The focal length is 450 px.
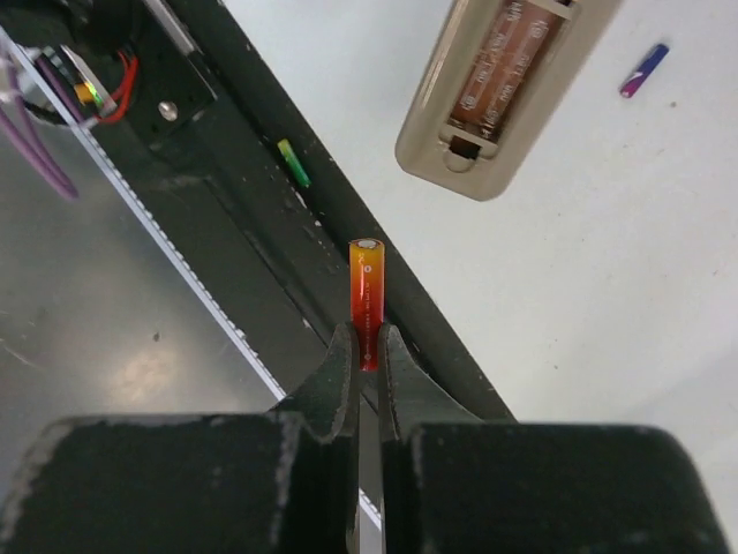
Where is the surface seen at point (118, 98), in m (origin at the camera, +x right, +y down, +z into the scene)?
(-0.216, -0.153, 0.377)

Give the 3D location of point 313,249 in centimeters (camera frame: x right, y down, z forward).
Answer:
(-5.3, -2.7, 39.6)

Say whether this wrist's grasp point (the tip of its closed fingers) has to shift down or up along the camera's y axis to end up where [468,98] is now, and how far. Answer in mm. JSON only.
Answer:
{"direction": "up", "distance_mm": 83}

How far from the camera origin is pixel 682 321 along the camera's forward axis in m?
0.386

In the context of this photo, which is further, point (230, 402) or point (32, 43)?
point (230, 402)

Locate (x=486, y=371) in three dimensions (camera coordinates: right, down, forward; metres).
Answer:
(0.101, 0.082, 0.407)

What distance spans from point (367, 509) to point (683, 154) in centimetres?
38.8

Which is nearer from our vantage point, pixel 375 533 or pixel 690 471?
pixel 690 471

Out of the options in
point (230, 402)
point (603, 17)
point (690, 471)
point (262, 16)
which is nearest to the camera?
point (690, 471)

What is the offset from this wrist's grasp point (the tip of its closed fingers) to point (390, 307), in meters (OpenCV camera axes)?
(0.016, 0.007, 0.257)

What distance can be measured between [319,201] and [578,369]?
274 mm

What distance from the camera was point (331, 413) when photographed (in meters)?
0.077

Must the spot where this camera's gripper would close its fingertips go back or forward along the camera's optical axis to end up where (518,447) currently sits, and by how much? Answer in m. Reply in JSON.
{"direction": "back", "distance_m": 0.117}

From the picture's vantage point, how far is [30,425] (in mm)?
444

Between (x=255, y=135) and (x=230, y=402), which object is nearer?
(x=255, y=135)

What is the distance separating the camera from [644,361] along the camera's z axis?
1.296ft

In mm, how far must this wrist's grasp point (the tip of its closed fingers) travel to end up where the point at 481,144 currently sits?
81

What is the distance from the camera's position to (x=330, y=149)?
38.2 cm

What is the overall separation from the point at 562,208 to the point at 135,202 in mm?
370

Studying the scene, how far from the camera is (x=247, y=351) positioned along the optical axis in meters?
0.416

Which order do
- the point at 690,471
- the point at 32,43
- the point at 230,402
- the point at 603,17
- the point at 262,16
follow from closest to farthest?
the point at 690,471 < the point at 603,17 < the point at 32,43 < the point at 262,16 < the point at 230,402

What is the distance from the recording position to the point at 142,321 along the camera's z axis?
41.7 centimetres

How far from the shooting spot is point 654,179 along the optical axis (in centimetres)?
36.8

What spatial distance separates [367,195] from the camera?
15.23 inches

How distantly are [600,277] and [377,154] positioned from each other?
217 millimetres

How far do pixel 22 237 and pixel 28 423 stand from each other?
186 millimetres

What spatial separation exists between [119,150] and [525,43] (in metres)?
0.363
